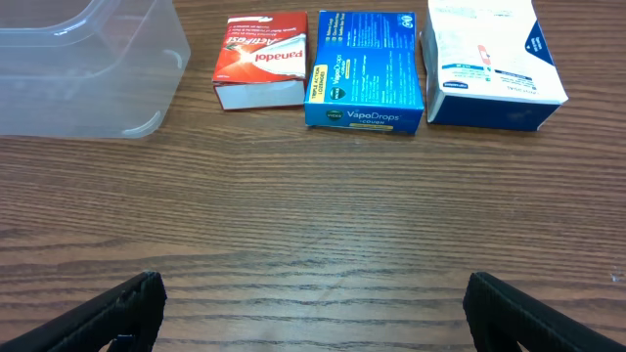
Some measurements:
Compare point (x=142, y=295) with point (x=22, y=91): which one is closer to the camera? point (x=142, y=295)
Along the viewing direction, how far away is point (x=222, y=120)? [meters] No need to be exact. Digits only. 0.25
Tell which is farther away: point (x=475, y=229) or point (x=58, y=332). point (x=475, y=229)
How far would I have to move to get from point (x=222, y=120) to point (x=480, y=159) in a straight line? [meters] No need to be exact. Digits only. 0.20
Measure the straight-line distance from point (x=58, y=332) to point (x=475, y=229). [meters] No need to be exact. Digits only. 0.20
